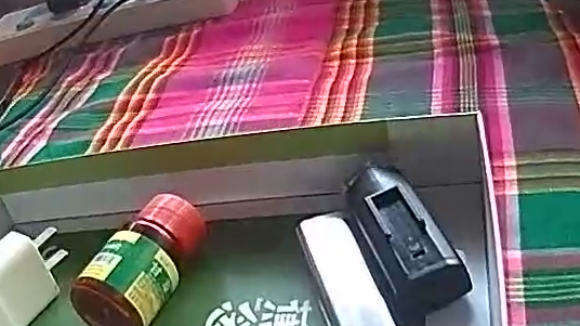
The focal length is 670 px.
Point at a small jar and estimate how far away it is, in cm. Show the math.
Pixel: (130, 275)
Edge pixels: (108, 239), (174, 292)
Apparent size = √((174 - 108)² + (292 - 239)²) = 85 px
True size ≈ 3.1 cm
Depth = focal length · true size / apparent size = 670 · 3.1 / 85 = 24.4 cm
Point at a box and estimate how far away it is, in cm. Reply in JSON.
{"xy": [245, 320], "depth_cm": 24.1}
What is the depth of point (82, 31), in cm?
50.1
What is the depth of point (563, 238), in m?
0.244
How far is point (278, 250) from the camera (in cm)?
26.5
